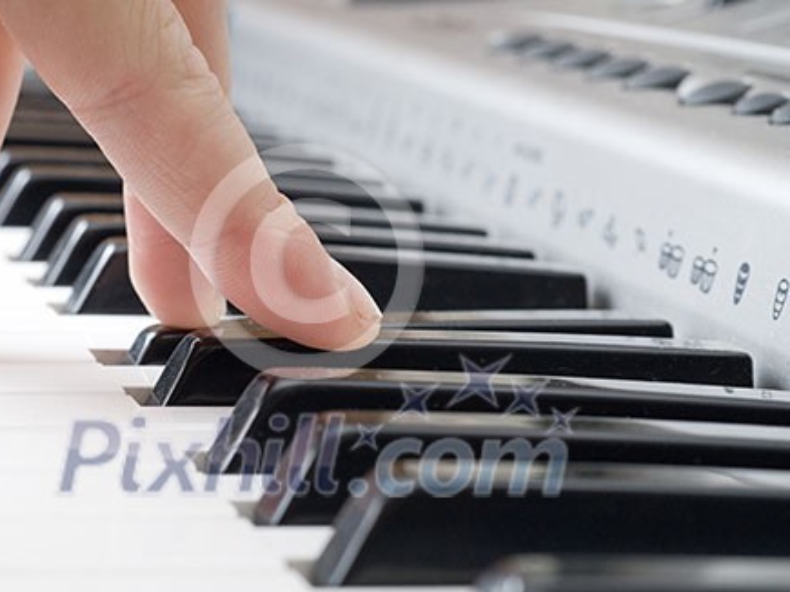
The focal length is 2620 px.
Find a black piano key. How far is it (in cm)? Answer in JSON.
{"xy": [440, 351], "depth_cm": 35.8}
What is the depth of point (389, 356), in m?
0.354
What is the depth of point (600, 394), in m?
0.332
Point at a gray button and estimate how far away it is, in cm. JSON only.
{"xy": [714, 93], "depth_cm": 41.6}
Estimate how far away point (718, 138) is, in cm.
39.3
